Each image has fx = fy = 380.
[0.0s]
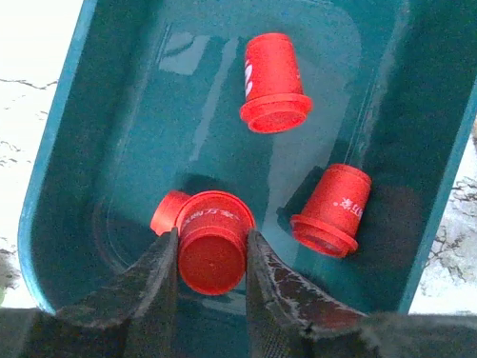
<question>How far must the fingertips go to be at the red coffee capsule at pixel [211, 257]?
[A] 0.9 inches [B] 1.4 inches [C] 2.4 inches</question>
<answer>A</answer>
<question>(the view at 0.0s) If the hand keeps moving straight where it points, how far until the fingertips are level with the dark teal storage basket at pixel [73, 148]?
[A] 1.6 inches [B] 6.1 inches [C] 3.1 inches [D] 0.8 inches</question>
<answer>A</answer>
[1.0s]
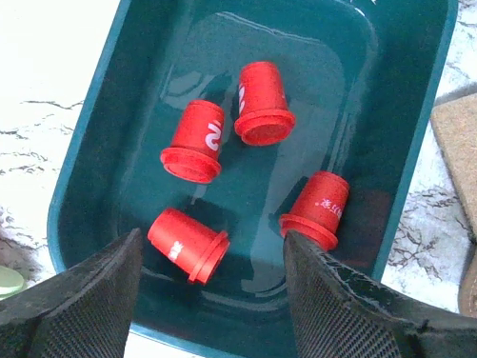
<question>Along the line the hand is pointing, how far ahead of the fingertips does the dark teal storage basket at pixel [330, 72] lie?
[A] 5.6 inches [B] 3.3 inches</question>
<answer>A</answer>
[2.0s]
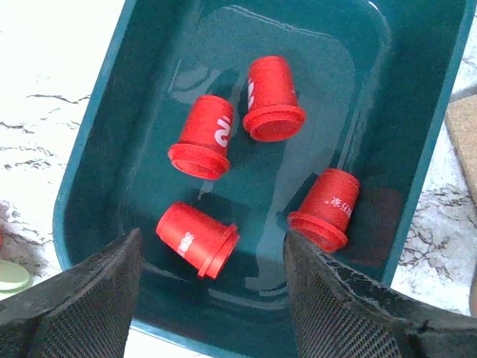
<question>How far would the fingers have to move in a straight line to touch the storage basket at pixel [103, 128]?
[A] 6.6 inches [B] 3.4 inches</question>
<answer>B</answer>
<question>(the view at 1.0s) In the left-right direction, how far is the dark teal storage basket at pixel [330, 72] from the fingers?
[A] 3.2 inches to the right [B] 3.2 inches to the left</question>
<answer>A</answer>
